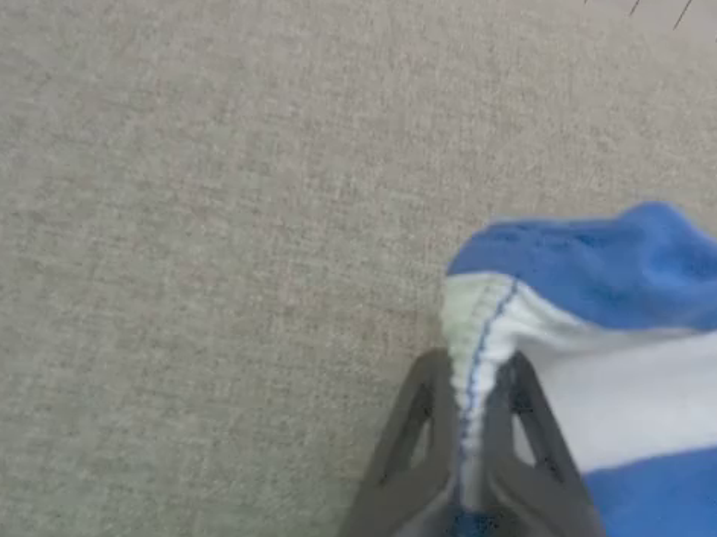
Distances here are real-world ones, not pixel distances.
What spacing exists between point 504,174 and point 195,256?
0.227 feet

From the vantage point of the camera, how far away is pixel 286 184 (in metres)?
0.15

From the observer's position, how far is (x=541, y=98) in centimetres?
18.5

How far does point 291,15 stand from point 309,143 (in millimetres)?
45

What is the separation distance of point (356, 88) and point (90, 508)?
0.11 meters

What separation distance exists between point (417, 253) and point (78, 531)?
74mm

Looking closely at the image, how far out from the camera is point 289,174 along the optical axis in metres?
0.15

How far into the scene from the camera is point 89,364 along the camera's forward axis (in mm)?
116

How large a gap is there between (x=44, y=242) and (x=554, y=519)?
0.10m

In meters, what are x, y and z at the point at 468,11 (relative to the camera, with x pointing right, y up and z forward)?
(0.031, 0.071, 0.207)

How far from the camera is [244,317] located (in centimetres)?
12.6

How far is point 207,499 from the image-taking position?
0.350 ft

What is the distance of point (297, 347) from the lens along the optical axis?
0.409 ft

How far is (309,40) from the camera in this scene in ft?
0.58

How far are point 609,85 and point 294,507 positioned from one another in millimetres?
146

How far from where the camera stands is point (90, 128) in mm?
146

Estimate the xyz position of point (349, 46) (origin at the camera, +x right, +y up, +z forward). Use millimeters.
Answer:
(-2, 53, 181)

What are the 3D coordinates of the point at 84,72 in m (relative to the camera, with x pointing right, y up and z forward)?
(-0.054, 0.039, 0.156)
